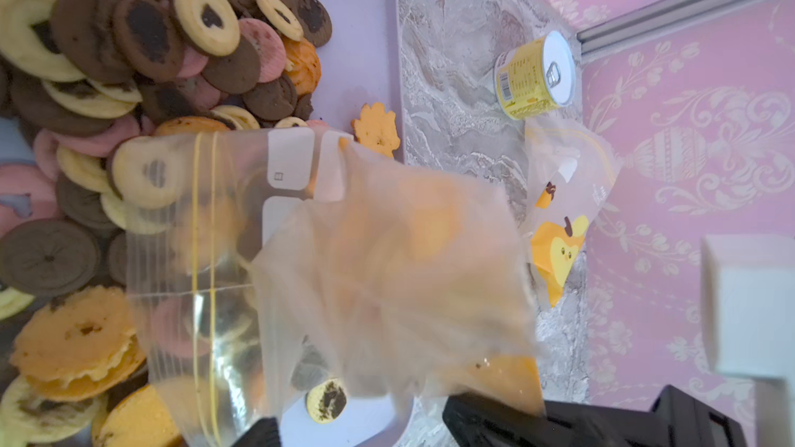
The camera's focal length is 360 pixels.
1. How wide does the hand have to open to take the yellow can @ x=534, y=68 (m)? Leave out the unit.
0.096
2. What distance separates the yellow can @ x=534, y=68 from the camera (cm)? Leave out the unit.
37.6
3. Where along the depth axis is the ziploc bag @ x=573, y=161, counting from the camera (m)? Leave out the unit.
0.416
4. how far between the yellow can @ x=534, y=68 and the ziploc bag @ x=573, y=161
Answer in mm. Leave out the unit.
109
